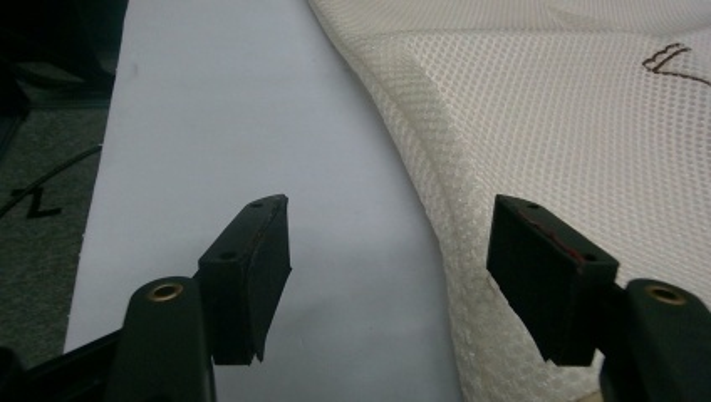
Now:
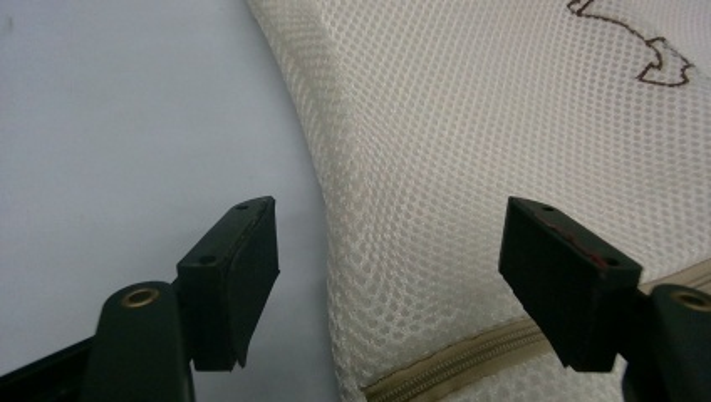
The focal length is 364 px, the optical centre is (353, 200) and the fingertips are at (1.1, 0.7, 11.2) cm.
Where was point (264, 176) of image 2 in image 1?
[367, 212]
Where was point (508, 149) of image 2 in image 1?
[604, 195]
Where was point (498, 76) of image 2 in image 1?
[585, 125]
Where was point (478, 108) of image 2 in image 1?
[570, 154]
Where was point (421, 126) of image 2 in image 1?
[518, 170]
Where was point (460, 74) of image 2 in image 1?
[549, 123]
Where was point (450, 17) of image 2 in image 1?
[536, 71]
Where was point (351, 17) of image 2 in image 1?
[447, 68]
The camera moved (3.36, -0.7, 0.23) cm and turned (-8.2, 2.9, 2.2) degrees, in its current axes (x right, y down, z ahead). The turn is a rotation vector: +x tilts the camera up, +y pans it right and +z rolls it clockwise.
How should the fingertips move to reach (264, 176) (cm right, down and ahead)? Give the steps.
In image 1: (367, 212)
Lens distortion: small
With the camera's turn undone = (367, 212) rotated by (8.2, -2.9, -2.2) degrees = (348, 160)
Shift in x = 348 - 264 = 84 px
Pixels from centre = 348 - 353 = -5 px
Depth = (focal length × move right - pixels from centre × move ahead) / shift = (364 × 3.36 - (-5) × 0.23) / 84 = (1223.04 - (-1.15)) / 84 = 1224.19 / 84 = 14.6 cm
Right of the camera = (x - centre x) × depth / focal length = (264 - 353) × 14.6 / 364 = -3.6 cm
Down from the camera = (y - centre y) × depth / focal length = (176 - 200) × 14.6 / 364 = -1.0 cm
From the fingertips = (right, down, depth) - fingertips = (-3.6, -1.0, 14.6) - (1.1, 0.7, 11.2) = (-4.7, -1.7, 3.4) cm
Between the fingers? no
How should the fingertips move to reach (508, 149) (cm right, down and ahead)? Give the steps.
In image 1: (604, 195)
Lens distortion: small
With the camera's turn undone = (604, 195) rotated by (8.2, -2.9, -2.2) degrees = (580, 134)
Shift in x = 580 - 508 = 72 px
Pixels from centre = 580 - 353 = 227 px
Depth = (focal length × move right - pixels from centre × move ahead) / shift = (364 × 3.36 - 227 × 0.23) / 72 = (1223.04 - 52.21) / 72 = 1170.83 / 72 = 16.3 cm
Right of the camera = (x - centre x) × depth / focal length = (508 - 353) × 16.3 / 364 = 6.9 cm
Down from the camera = (y - centre y) × depth / focal length = (149 - 200) × 16.3 / 364 = -2.3 cm
From the fingertips = (right, down, depth) - fingertips = (6.9, -2.3, 16.3) - (1.1, 0.7, 11.2) = (5.8, -3.0, 5.1) cm
Between the fingers? no
